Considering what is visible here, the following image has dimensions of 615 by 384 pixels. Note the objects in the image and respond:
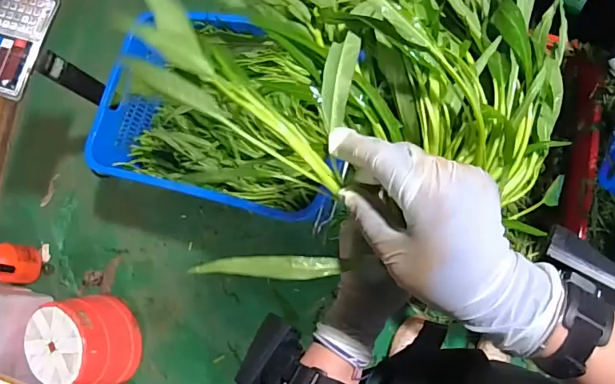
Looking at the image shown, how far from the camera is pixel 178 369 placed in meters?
1.383

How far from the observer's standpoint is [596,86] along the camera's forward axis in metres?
0.907

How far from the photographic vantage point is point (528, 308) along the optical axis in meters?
0.252

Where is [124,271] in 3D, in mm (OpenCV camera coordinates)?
(-590, 249, 1500)

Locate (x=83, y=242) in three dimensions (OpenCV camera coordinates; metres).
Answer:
(-0.773, 0.162, 1.571)

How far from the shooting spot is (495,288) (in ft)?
0.830

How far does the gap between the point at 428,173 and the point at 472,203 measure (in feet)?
0.091

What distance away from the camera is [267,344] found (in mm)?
404

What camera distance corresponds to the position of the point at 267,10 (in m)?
0.350

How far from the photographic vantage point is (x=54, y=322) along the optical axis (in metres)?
1.236

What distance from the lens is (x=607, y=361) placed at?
0.794 ft

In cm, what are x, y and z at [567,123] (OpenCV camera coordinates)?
(58.1, -16.5, 98.8)

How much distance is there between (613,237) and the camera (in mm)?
1108

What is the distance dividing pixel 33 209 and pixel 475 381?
1.784 metres
